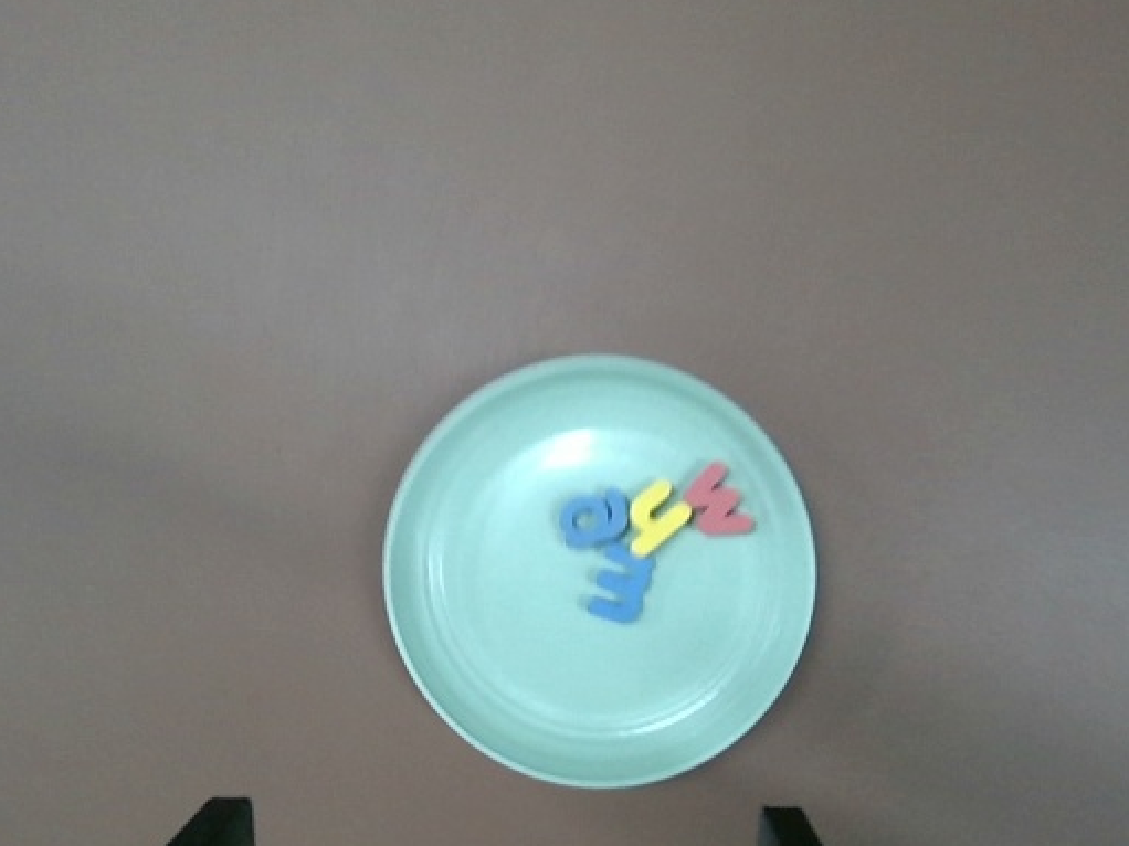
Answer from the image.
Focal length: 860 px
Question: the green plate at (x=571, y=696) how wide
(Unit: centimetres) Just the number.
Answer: 19.8

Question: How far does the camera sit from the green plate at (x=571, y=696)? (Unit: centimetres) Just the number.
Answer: 41.8

